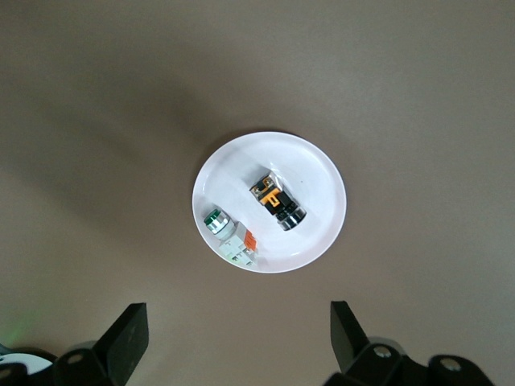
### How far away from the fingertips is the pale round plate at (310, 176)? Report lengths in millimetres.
236 mm.

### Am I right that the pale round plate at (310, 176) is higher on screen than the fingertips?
Yes.

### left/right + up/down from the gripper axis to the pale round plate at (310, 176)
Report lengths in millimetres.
Right by 74 mm, up by 56 mm.

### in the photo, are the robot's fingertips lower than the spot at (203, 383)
No.

